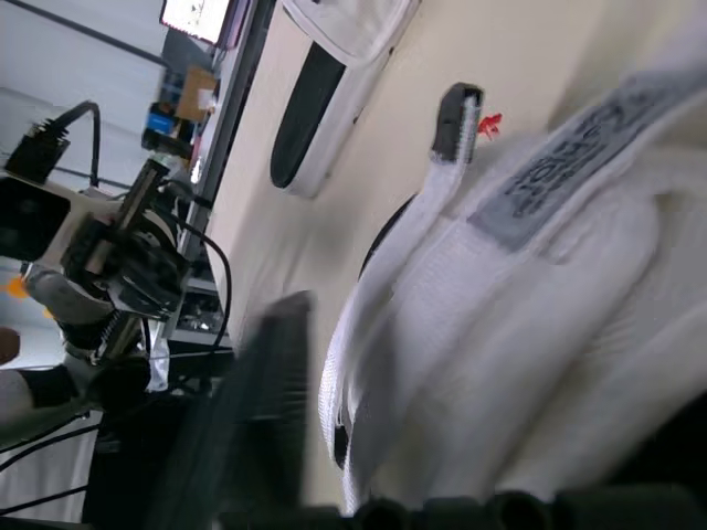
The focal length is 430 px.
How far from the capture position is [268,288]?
375 mm

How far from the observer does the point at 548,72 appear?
0.16m

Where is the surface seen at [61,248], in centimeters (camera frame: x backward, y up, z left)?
(-24.1, 1.0, 16.8)

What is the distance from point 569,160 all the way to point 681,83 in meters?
0.03

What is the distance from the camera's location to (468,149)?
0.09 m

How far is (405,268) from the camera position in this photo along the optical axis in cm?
9.4

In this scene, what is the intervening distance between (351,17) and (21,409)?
44.5 centimetres

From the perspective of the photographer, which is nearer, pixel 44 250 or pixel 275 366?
pixel 275 366

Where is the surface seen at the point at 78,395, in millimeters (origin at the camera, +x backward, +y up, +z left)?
(-424, -130, 279)

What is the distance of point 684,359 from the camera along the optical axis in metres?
0.07

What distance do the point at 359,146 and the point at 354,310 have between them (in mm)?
208

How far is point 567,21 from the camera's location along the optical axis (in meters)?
0.16

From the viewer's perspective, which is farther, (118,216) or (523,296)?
(118,216)

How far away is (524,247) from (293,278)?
0.880 feet

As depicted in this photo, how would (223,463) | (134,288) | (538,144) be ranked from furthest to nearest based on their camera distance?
(134,288) > (538,144) > (223,463)

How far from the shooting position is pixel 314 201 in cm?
33.2

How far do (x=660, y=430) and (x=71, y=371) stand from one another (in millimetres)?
495

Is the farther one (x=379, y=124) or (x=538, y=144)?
(x=379, y=124)

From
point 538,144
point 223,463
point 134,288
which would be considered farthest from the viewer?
point 134,288

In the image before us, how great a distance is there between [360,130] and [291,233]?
0.363ft

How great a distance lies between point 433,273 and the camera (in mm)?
87

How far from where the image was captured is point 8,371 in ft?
1.33

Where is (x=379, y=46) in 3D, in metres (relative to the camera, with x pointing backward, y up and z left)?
(-0.268, 0.138, -0.015)
